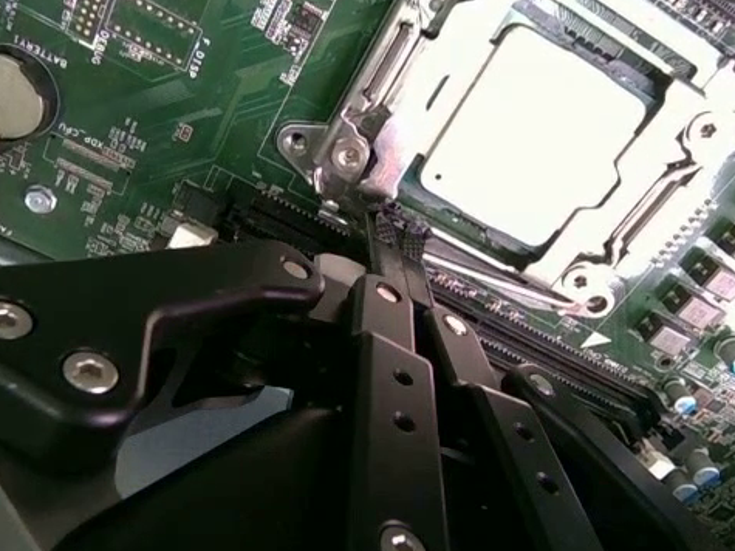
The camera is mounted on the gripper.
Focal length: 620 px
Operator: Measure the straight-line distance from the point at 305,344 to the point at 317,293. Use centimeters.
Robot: 1.0 cm.
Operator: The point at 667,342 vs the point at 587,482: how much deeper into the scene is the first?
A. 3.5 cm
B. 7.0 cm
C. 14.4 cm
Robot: B. 7.0 cm
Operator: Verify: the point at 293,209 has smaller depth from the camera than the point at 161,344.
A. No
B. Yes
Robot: A. No
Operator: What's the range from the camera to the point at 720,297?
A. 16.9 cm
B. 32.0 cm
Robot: A. 16.9 cm
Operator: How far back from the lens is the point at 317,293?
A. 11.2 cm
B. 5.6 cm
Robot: A. 11.2 cm
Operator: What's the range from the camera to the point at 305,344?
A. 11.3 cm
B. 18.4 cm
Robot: A. 11.3 cm
